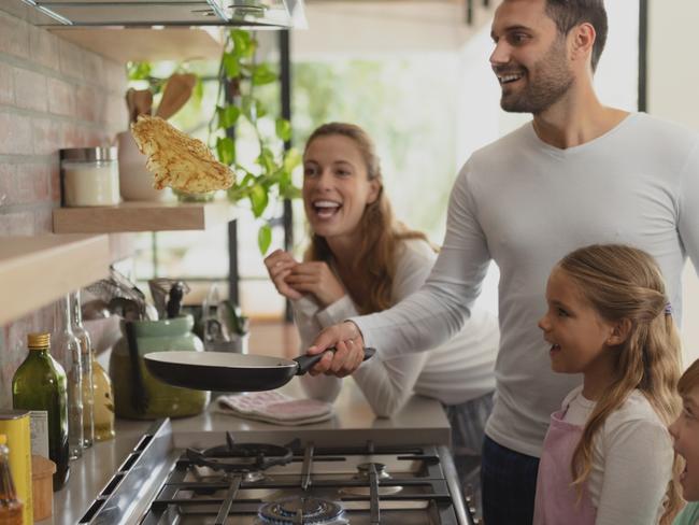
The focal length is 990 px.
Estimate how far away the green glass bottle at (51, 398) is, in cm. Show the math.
Opposite edges: (48, 333), (55, 490)
Actual span ≈ 24.5 cm
Apparent span = √((55 − 48)² + (490 − 333)²) = 157 px
Distance from the camera = focal length × actual span / apparent span = 990 × 24.5 / 157 = 154.5 cm
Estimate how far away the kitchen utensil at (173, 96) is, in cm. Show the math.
Opposite edges: (185, 73), (165, 120)
Actual span ≈ 12.1 cm
Apparent span = √((185 − 165)² + (120 − 73)²) = 51 px
Distance from the camera = focal length × actual span / apparent span = 990 × 12.1 / 51 = 234.9 cm
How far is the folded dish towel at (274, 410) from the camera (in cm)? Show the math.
Opposite edges: (217, 399), (332, 415)
Actual span ≈ 25.9 cm
Apparent span = √((332 − 217)² + (415 − 399)²) = 116 px
Distance from the camera = focal length × actual span / apparent span = 990 × 25.9 / 116 = 221.0 cm
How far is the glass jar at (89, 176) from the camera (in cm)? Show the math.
Opposite edges: (60, 177), (119, 177)
Actual span ≈ 11.7 cm
Apparent span = 119 − 60 = 59 px
Distance from the camera = focal length × actual span / apparent span = 990 × 11.7 / 59 = 196.3 cm
